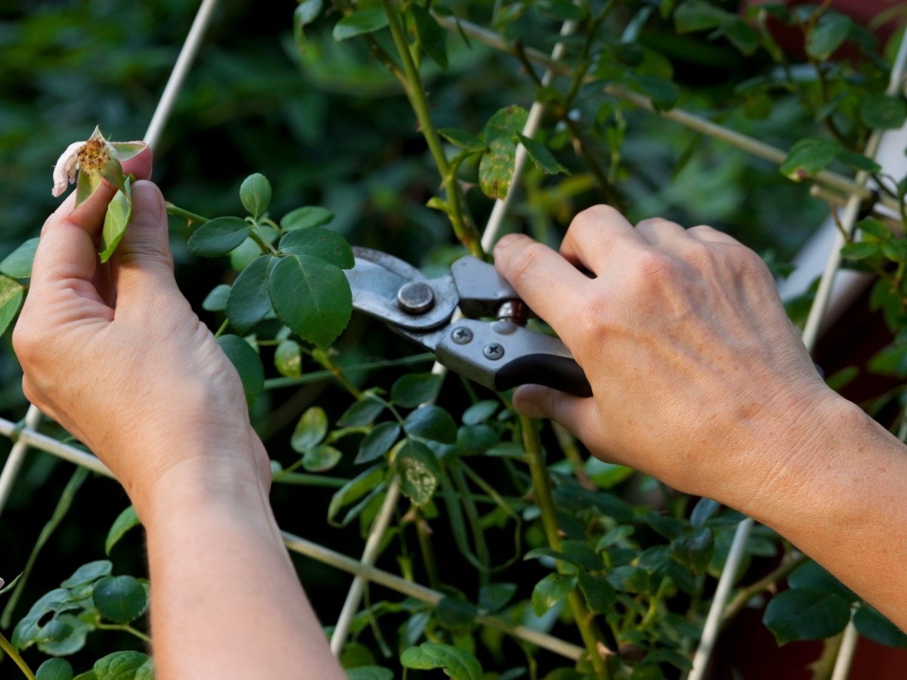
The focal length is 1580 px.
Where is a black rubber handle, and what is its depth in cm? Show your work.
Position in the image: (543, 375)
Edge pixels: (497, 371), (585, 377)
Apparent size = sqrt((585 - 497)^2 + (377 - 371)^2) = 88 px
Physical size ≈ 3.6 cm
Depth = focal length * physical size / apparent size = 1580 * 3.6 / 88 = 64.6 cm
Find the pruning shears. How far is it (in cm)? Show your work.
Position in the image: (465, 331)
Edge pixels: (354, 266), (590, 389)
Apparent size = sqrt((590 - 354)^2 + (389 - 266)^2) = 266 px
Physical size ≈ 11.2 cm
Depth = focal length * physical size / apparent size = 1580 * 11.2 / 266 = 66.5 cm
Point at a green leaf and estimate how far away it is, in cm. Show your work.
Position in the image: (311, 298)
Edge pixels: (282, 258), (338, 335)
Apparent size = sqrt((338 - 282)^2 + (335 - 258)^2) = 95 px
Physical size ≈ 3.5 cm
Depth = focal length * physical size / apparent size = 1580 * 3.5 / 95 = 58.2 cm
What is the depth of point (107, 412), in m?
0.541
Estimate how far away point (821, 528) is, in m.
0.588
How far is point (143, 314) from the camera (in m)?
0.552
